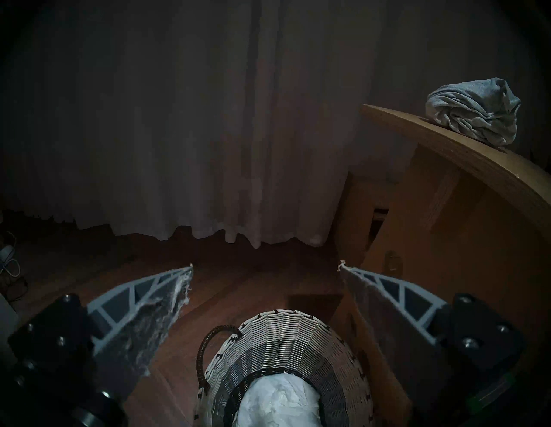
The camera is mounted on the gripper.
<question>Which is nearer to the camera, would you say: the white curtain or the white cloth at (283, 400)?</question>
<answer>white cloth</answer>
